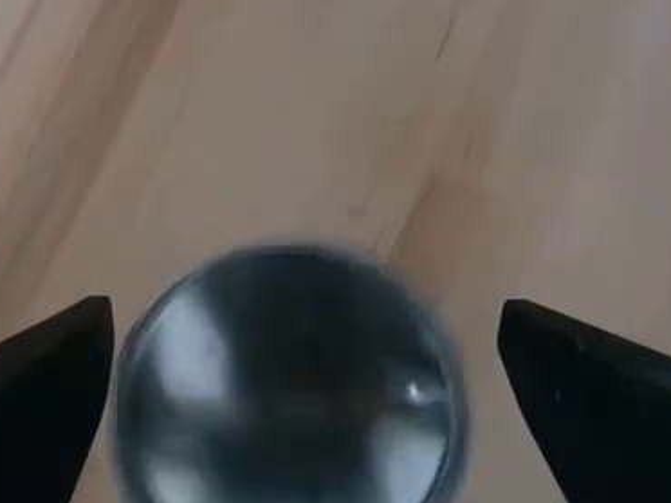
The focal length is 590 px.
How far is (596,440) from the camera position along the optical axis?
0.088m

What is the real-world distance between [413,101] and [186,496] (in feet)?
0.520

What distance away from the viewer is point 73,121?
205 mm

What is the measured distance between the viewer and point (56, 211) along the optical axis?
20.3 centimetres

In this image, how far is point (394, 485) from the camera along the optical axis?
117mm

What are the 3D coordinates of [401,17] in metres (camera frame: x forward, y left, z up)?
(0.219, -0.024, 0.088)

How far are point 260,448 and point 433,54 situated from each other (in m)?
0.162

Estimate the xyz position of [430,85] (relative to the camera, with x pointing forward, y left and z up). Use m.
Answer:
(0.219, -0.034, 0.061)

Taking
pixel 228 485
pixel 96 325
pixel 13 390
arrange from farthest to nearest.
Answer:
pixel 228 485, pixel 96 325, pixel 13 390

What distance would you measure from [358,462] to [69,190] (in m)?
0.149

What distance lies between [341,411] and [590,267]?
0.462 ft

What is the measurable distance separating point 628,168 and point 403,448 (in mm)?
158

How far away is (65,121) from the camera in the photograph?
0.205m

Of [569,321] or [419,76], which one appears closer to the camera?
[569,321]

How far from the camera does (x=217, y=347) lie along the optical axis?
11.3cm

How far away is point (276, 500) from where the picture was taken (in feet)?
0.373

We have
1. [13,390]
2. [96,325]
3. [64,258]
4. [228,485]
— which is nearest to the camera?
[13,390]

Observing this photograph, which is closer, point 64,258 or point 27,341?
point 27,341

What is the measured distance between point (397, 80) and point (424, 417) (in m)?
0.139

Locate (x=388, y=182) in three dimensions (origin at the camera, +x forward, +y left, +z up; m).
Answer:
(0.215, -0.019, 0.025)

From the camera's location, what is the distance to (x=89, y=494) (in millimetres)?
198

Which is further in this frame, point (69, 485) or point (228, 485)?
point (228, 485)

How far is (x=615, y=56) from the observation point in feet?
0.743
